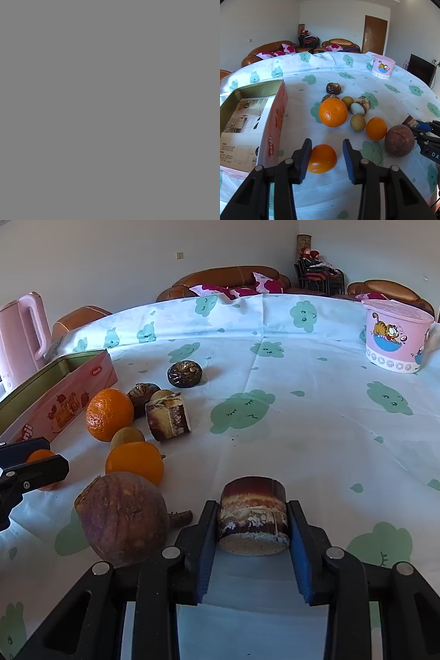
Input: distance camera the worktop at (325,427)
Output: ~17.5 centimeters
Input: distance camera the short brown-and-cream banded cylinder at (253,516)
Output: ~9.5 centimeters
Input: distance camera the spot at (89,475)
Output: ~17.2 centimeters
Input: distance camera the large reddish-brown round fruit at (123,518)
Output: ~9.1 centimeters
Input: distance camera the pink cartoon tub at (397,337)
Output: ~20.9 centimeters
